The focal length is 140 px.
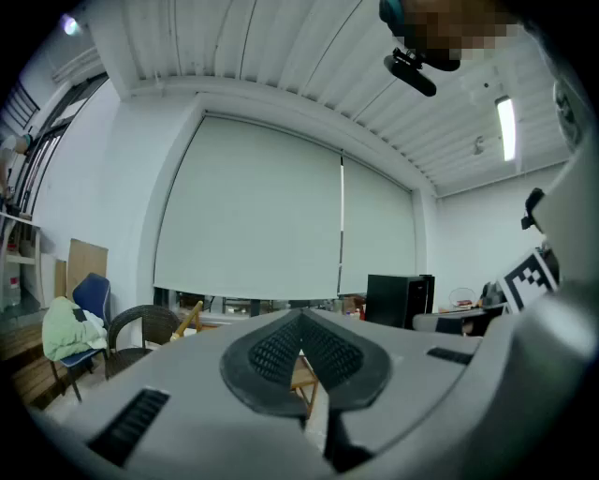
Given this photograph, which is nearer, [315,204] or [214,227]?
[214,227]

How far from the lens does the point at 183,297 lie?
1374 millimetres

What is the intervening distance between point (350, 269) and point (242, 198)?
1359 mm

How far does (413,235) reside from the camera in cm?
225.2

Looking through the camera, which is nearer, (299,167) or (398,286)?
(398,286)

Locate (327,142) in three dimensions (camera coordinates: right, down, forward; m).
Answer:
(0.374, -1.288, 1.650)

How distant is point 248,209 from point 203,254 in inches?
21.41

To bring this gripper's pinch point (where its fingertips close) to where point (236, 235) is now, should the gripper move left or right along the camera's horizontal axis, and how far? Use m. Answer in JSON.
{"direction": "left", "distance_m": 0.542}

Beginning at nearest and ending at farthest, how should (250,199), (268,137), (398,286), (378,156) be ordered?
(398,286) → (250,199) → (268,137) → (378,156)

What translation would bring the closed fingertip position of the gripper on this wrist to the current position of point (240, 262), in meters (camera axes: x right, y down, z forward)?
(-0.505, 0.134, 1.026)

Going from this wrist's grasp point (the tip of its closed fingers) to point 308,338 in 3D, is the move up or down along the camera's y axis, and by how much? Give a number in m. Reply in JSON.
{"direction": "down", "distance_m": 0.024}

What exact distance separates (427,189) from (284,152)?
3034mm

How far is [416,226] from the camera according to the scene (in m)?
2.284

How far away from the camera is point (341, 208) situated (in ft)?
5.250

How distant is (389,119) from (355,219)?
1.521 metres

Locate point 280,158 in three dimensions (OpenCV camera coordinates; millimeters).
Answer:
(-200, -866, 1388)

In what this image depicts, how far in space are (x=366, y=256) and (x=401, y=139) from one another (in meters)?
1.912

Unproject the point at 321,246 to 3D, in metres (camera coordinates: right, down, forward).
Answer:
(0.231, 0.065, 1.439)

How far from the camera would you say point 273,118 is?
4.384 ft

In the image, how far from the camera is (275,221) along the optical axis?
1291 millimetres

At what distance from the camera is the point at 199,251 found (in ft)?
3.350

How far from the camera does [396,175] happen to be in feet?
6.859

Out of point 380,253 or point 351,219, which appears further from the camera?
point 380,253

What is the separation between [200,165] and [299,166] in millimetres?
1002

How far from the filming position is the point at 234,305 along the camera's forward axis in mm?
1499

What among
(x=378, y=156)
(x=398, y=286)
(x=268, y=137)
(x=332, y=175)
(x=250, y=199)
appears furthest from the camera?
(x=378, y=156)

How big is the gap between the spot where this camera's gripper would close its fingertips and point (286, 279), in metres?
1.203
